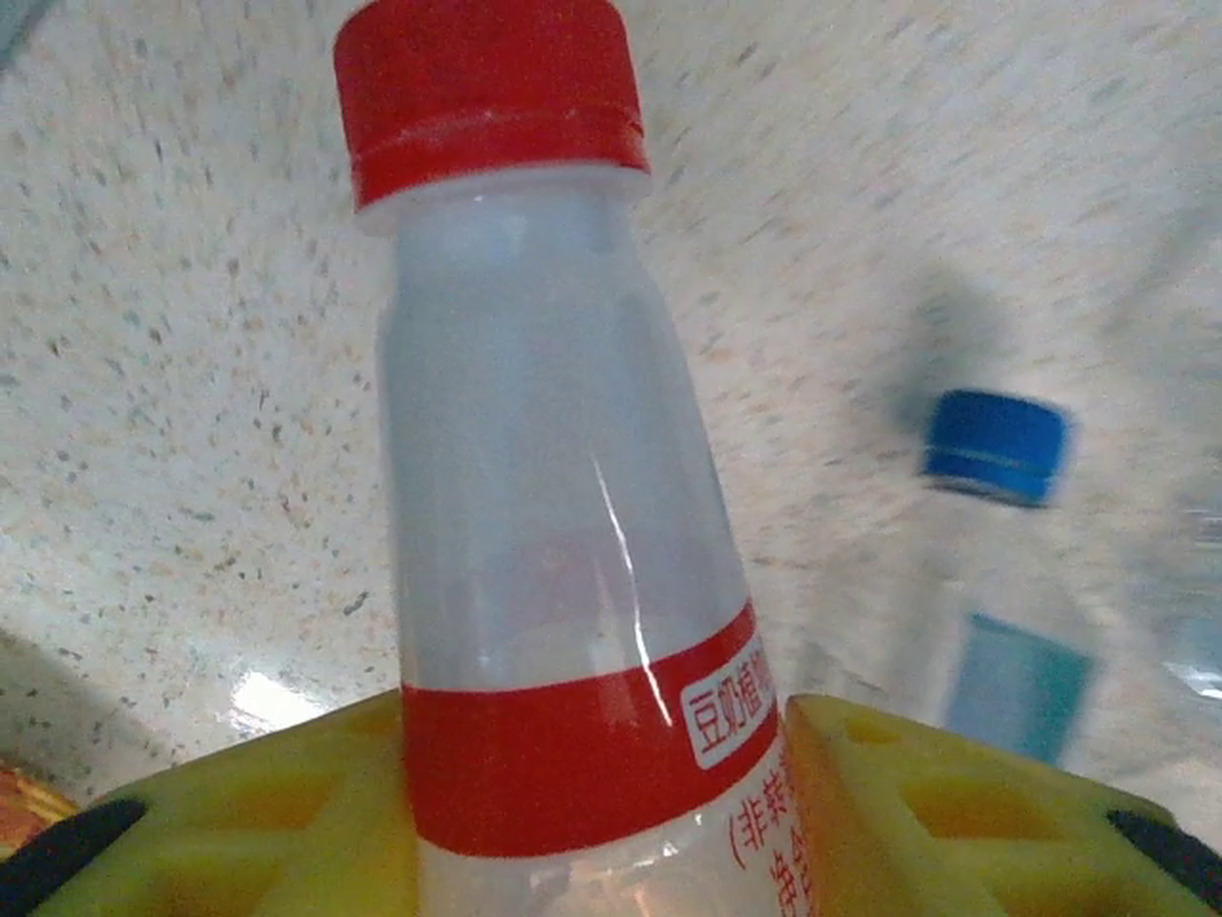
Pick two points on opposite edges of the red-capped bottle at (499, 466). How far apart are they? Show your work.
Physical span: about 3.4 cm
Opposite edges: (387, 478), (708, 446)
Apparent span = sqrt((708 - 387)^2 + (478 - 446)^2) = 323 px
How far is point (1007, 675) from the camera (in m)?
0.19
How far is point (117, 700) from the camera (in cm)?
18.3
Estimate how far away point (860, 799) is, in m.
0.06
